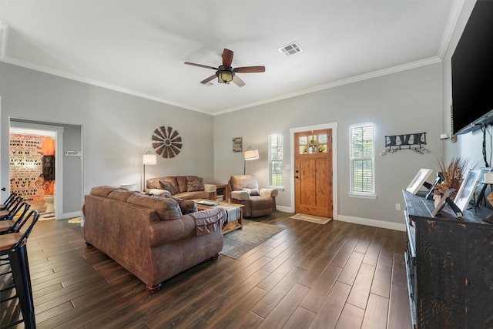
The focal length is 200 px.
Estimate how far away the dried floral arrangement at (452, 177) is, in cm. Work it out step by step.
Edge pixels: (453, 158), (453, 198)
Physical size: about 31.2 cm
Size in pixels = 198 - 158 = 40 px
Distance = focal length * physical size / size in pixels = 200 * 31.2 / 40 = 156.0 cm
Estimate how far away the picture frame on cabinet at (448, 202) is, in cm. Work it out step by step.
Edge pixels: (432, 213), (462, 213)
Physical size: about 18.1 cm
Size in pixels = 462 - 432 = 30 px
Distance = focal length * physical size / size in pixels = 200 * 18.1 / 30 = 120.7 cm
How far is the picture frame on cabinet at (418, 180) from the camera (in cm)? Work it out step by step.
Edge pixels: (427, 168), (410, 193)
Physical size: about 31.6 cm
Size in pixels = sqrt((427 - 410)^2 + (193 - 168)^2) = 30 px
Distance = focal length * physical size / size in pixels = 200 * 31.6 / 30 = 210.7 cm
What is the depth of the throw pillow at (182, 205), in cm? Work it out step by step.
Edge pixels: (169, 197), (195, 202)
Physical size: about 31.9 cm
Size in pixels = sqrt((195 - 169)^2 + (202 - 197)^2) = 26 px
Distance = focal length * physical size / size in pixels = 200 * 31.9 / 26 = 245.4 cm
